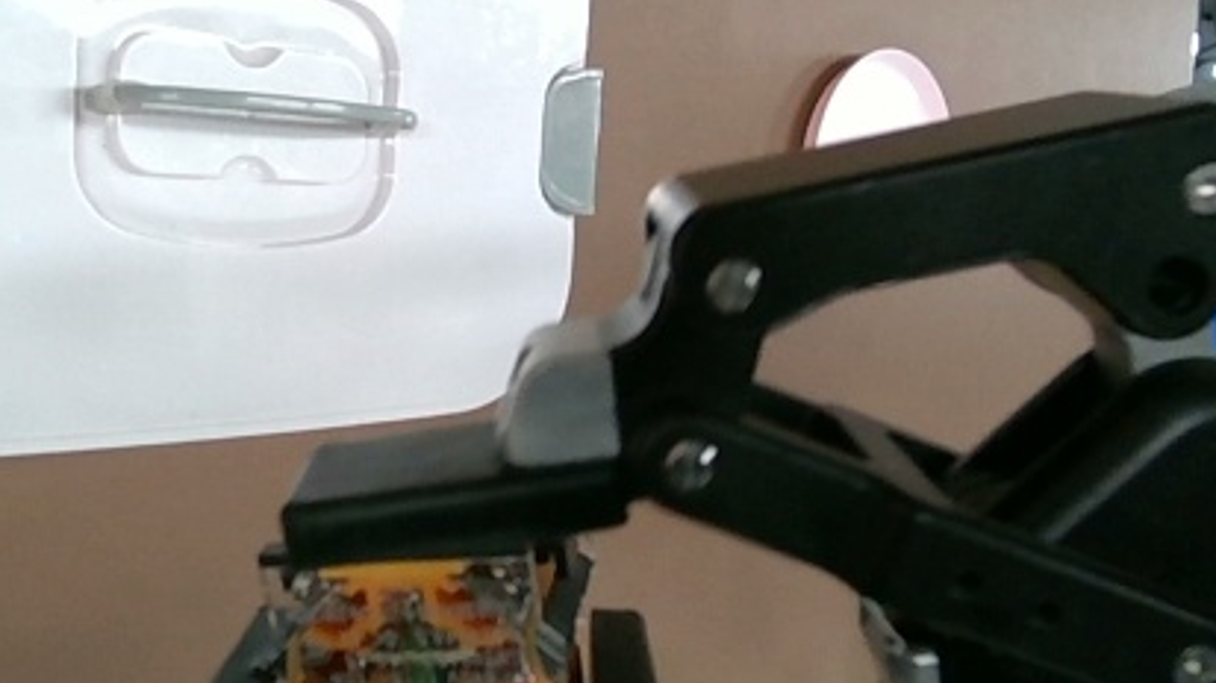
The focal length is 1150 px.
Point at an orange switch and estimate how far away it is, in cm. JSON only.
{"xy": [422, 649], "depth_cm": 12.0}
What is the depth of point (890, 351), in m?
0.952
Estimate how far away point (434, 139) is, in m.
0.466
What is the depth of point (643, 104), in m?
0.745
